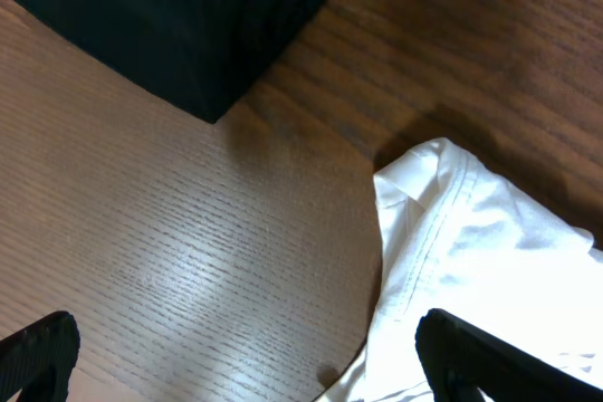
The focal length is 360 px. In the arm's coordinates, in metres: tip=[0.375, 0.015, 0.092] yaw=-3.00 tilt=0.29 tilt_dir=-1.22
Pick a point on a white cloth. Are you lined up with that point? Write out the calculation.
White cloth: pixel (487, 260)
Going straight down, the gripper lands at: (258, 231)
Error right in the picture ≈ 0.113 m
Error up in the picture ≈ -0.009 m
Picture right, in the arm's axes = (cos(yaw), sin(yaw)) = (cos(-3.00), sin(-3.00)) = (-0.990, -0.141)
Picture up, in the arm's axes = (-sin(yaw), cos(yaw)) = (0.141, -0.990)
Move = error right × picture right + error up × picture up = 0.113 × (-0.990, -0.141) + (-0.009) × (0.141, -0.990) = (-0.113, -0.007) m
Target = tip + move = (0.375, 0.015) + (-0.113, -0.007) = (0.262, 0.008) m
Length of the move = √((-0.113)² + (-0.007)²) = 0.113 m
Lined up (within 0.02 m)? 0.113 ≥ 0.02, so no
